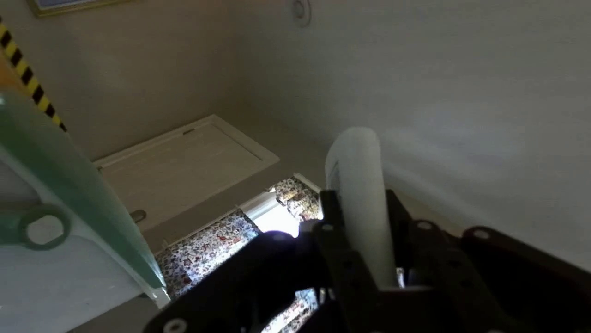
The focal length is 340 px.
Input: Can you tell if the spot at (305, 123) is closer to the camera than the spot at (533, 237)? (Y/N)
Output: N.
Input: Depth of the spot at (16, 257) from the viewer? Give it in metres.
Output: Around 0.20 metres.
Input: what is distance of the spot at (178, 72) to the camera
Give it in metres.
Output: Around 2.93 metres.
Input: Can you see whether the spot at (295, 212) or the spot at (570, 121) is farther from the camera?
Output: The spot at (295, 212).
